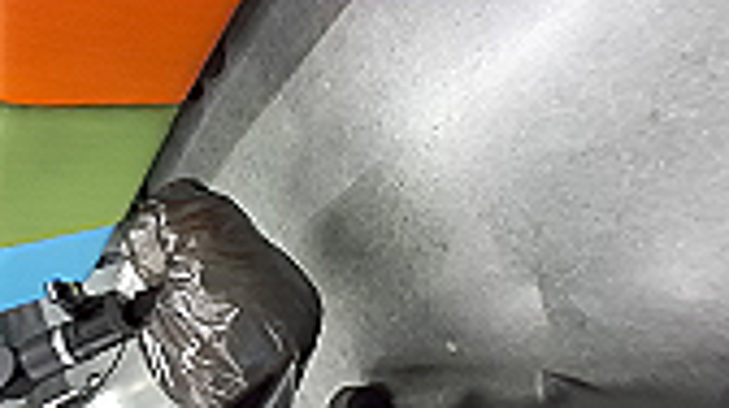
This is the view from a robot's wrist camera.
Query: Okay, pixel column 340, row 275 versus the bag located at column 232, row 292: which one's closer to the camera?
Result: the bag located at column 232, row 292
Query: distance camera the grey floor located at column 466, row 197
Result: 59.0 cm
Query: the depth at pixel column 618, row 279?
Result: 48.3 cm
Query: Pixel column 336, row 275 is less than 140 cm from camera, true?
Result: yep
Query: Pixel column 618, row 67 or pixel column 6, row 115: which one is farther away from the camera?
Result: pixel column 6, row 115
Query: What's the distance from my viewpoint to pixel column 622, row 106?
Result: 45.2 cm
